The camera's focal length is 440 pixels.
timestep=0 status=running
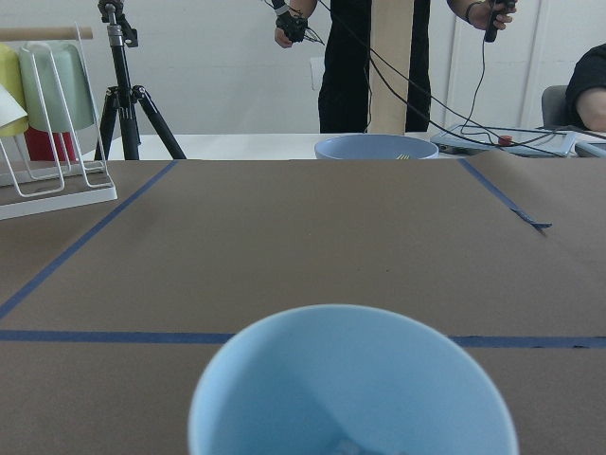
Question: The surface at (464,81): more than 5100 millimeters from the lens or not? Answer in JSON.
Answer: {"answer": false}

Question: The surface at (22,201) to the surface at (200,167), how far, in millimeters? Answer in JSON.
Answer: {"answer_mm": 212}

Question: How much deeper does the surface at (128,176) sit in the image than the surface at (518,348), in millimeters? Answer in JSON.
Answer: {"answer_mm": 313}

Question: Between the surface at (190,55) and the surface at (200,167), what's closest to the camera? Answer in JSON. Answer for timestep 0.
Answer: {"answer": "surface at (200,167)"}

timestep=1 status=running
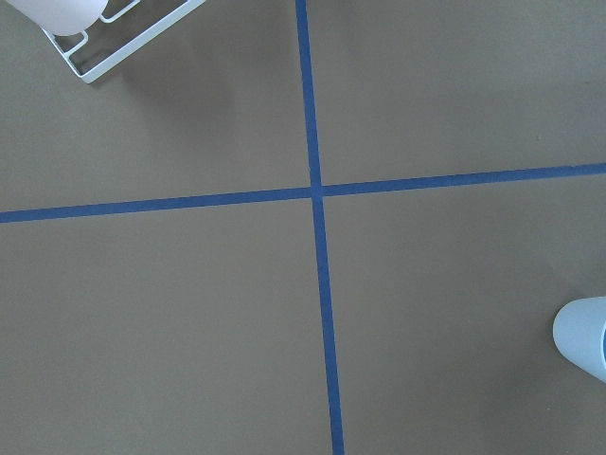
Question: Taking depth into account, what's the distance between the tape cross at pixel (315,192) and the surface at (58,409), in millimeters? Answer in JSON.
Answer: {"answer_mm": 301}

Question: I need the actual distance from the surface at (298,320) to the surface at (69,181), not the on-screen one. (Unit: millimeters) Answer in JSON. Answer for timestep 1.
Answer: {"answer_mm": 246}

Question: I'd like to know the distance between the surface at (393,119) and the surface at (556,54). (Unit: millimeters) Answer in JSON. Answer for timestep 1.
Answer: {"answer_mm": 164}

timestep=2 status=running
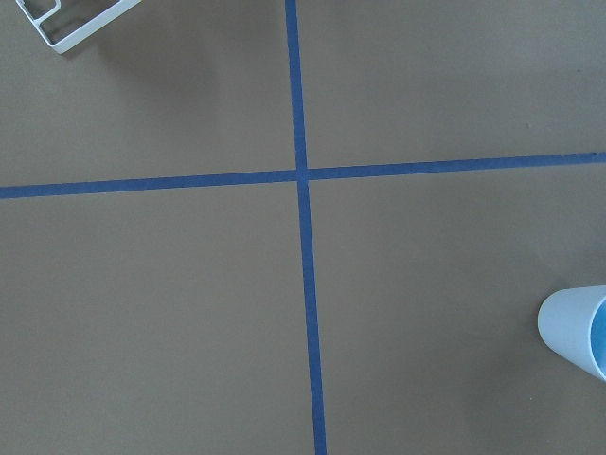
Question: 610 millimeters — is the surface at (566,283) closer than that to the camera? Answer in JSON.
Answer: {"answer": true}

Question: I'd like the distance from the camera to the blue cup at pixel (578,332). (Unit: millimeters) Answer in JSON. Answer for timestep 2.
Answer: {"answer_mm": 322}

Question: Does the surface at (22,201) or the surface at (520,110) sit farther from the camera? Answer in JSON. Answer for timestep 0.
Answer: {"answer": "surface at (520,110)"}

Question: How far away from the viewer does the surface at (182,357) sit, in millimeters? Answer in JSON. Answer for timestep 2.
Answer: {"answer_mm": 376}

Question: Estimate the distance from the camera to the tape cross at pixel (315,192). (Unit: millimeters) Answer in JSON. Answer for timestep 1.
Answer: {"answer_mm": 401}

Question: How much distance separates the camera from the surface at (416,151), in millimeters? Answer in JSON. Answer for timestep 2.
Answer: {"answer_mm": 391}

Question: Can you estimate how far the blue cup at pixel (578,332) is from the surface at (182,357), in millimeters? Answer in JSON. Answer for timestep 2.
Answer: {"answer_mm": 311}

